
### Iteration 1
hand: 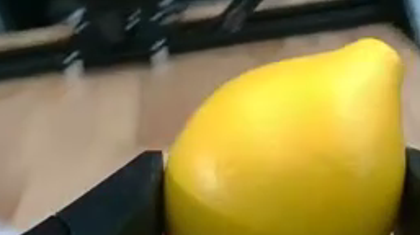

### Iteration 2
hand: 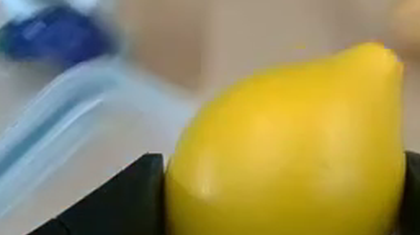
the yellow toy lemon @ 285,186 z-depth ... 0.083 m
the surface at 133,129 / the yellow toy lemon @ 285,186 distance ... 0.213 m
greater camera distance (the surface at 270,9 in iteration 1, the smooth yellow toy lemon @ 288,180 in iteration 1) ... The surface at 270,9 in iteration 1
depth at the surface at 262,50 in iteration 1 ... 0.653 m
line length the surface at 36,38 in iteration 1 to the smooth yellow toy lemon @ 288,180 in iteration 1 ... 0.720 m
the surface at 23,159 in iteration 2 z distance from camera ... 0.284 m
